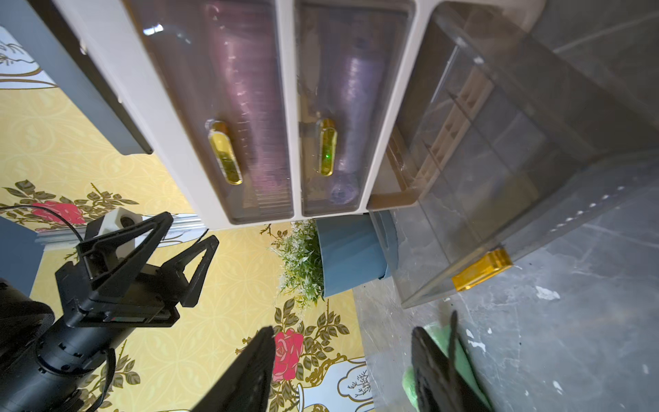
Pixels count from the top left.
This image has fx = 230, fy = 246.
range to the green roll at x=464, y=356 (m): 0.238
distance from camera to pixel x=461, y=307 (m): 0.245
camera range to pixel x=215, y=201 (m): 0.211
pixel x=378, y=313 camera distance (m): 0.503
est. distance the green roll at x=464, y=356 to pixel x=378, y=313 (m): 0.277
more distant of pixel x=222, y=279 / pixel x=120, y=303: pixel x=222, y=279
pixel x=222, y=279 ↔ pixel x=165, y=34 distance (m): 0.795
